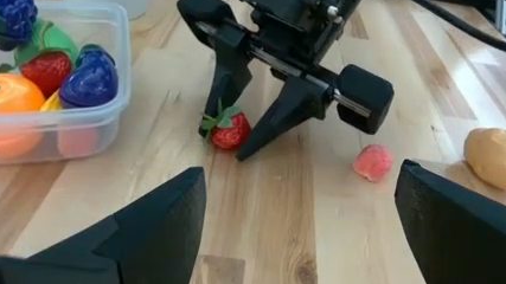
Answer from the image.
Measured left/right from the fingertips, the small pink ball-shaped toy sits 74 millimeters right.
With the gripper as reference, the red strawberry at [47, 69] sits to the left.
The z-distance from the camera to the red strawberry at [47, 69] is 265 millimeters.
